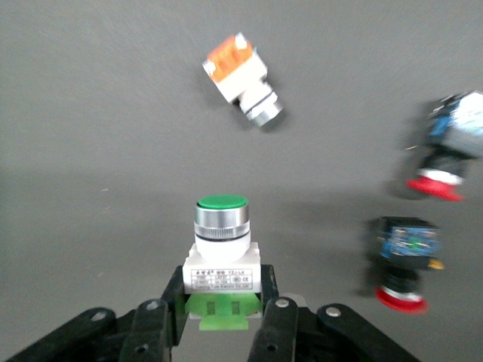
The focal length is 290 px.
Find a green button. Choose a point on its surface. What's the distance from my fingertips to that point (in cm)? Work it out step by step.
Where the fingertips would meet: pixel (225, 294), depth ≈ 16.4 cm
Green button: pixel (215, 201), depth ≈ 15.0 cm
Ahead = object depth - fingertip depth = 15.0 - 16.4 = -1.4 cm
Right of the fingertips ≈ -0.4 cm
Down from the fingertips ≈ -5.3 cm
Straight-line distance = √(ahead² + right² + down²) = √((-1.4)² + (-0.4)² + (-5.3)²) = 5.5 cm
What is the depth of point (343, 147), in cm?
24.7
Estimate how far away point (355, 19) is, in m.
0.224
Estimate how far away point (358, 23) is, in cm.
22.5
